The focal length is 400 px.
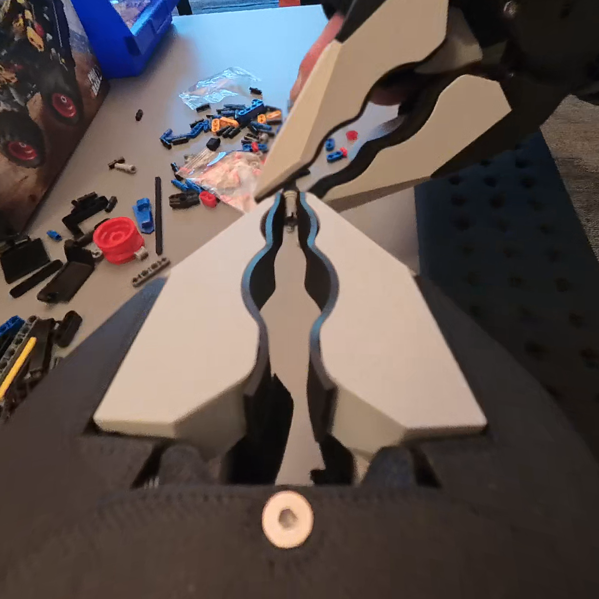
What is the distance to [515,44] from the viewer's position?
0.438 ft

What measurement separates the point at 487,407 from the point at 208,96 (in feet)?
1.46

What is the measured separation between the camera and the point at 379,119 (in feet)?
1.20

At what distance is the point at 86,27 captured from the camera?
1.376 ft

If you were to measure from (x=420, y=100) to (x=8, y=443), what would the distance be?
0.16 metres

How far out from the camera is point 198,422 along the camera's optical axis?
2.69 inches

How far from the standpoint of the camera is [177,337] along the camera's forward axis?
0.08m

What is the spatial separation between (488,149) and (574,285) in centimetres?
11.9

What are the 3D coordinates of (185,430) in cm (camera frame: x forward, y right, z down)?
(6.7, -1.8, 2.0)

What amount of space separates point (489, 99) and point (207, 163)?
0.25 m

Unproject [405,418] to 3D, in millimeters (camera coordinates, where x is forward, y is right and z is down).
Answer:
(69, 17, 18)

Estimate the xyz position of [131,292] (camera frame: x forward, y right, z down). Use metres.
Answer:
(0.281, -0.118, -0.007)

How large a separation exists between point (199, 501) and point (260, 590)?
1.2 centimetres

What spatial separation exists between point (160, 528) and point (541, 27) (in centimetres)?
17.8

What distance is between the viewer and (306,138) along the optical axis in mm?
136

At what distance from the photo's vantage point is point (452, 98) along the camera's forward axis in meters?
0.14

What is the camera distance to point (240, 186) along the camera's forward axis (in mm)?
322

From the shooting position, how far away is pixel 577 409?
19.2 centimetres
